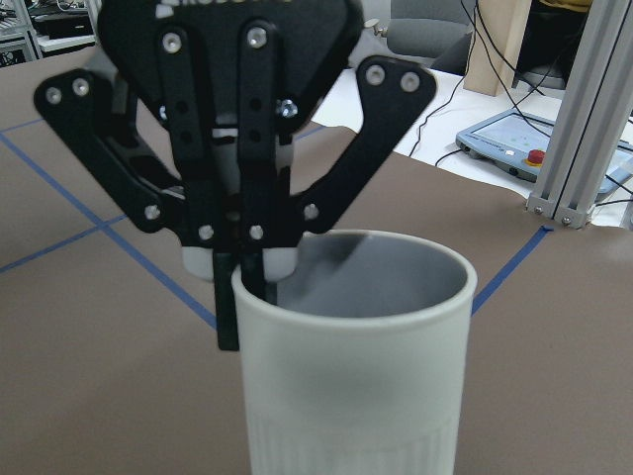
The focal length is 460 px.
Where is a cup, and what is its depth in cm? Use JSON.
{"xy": [356, 375], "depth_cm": 14.6}
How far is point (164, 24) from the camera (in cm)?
14.0
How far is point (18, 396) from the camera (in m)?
0.370
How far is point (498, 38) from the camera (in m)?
1.111
